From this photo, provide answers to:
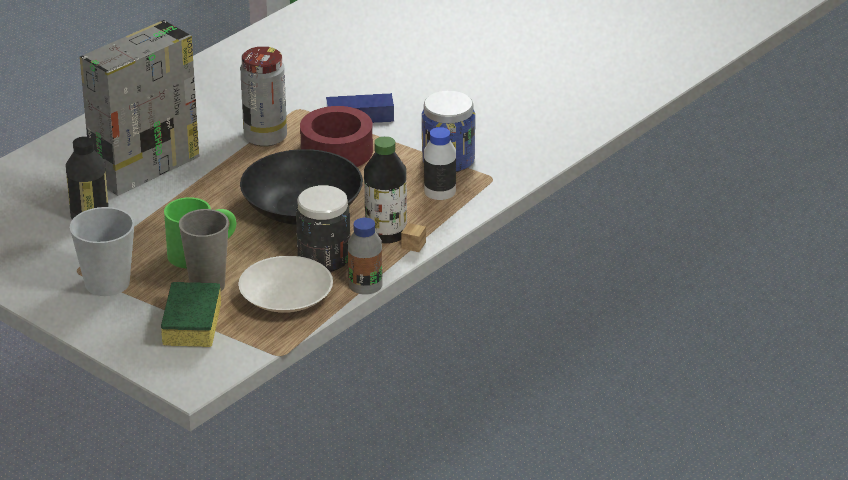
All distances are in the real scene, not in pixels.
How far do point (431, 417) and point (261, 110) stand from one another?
2.728 feet

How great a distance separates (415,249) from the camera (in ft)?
12.140

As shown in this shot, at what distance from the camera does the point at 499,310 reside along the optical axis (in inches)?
187.64

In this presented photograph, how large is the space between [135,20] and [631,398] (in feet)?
5.580

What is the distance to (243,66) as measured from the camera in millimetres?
3875

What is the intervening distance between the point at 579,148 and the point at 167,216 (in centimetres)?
67.8

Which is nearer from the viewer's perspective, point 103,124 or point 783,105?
point 103,124

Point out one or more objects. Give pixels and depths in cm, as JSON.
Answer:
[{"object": "bowl", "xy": [285, 283], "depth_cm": 363.1}, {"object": "bottle", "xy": [386, 190], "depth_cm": 366.9}]

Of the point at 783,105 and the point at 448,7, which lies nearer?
the point at 448,7

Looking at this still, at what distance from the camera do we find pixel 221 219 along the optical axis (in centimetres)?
359.5

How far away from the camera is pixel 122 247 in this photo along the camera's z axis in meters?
3.569

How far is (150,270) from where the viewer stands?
3666mm

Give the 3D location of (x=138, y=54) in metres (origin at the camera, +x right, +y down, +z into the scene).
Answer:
(-0.417, -0.271, 3.750)

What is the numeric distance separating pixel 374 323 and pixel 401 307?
0.071 m

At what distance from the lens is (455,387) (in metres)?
4.572

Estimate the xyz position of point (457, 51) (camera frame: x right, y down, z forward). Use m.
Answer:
(0.055, -0.307, 4.180)

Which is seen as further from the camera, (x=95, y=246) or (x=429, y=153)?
(x=429, y=153)

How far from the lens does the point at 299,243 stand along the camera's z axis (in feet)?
11.974
